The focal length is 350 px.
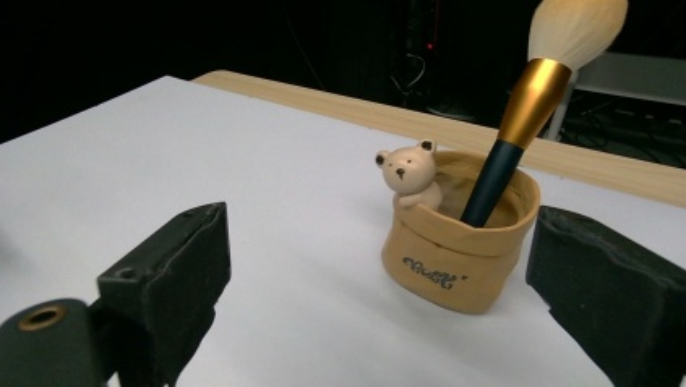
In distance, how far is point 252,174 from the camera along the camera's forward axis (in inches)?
13.94

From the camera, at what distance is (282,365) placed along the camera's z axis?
0.670 ft

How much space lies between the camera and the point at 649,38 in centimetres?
123.0

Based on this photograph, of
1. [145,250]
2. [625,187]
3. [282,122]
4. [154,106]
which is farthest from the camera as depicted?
[154,106]

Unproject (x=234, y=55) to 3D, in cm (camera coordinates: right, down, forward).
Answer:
(-36.0, -45.7, 116.3)

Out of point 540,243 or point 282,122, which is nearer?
point 540,243

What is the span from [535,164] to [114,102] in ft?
1.905

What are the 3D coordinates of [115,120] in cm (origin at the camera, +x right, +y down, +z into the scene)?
(-31.1, -10.0, 48.0)

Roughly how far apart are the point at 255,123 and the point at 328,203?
183mm

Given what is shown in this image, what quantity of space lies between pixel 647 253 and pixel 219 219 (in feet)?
0.297

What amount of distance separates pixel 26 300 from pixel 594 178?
0.488 m

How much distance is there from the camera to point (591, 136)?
4.959 feet

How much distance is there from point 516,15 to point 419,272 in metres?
1.337

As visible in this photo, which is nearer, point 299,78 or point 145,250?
point 145,250

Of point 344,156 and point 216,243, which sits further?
point 344,156

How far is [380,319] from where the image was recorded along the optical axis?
22.0cm

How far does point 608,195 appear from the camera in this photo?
0.288 m

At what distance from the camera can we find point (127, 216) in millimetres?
322

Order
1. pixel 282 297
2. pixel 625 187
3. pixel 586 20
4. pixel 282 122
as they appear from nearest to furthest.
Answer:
1. pixel 586 20
2. pixel 282 297
3. pixel 625 187
4. pixel 282 122

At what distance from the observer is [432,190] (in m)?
0.189

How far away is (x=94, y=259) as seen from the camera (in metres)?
0.283

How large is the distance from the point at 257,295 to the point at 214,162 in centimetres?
18.7

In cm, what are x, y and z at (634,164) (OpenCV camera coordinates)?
(29.2, -2.9, 34.9)
